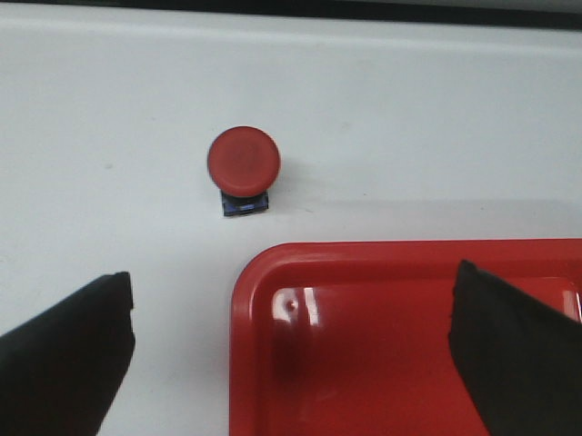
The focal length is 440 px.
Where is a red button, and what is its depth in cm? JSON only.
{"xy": [243, 154], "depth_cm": 23.7}
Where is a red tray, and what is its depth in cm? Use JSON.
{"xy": [340, 326], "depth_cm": 29.5}
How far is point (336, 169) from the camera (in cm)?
32.1
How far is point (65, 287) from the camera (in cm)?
28.2
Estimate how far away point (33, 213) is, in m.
0.29
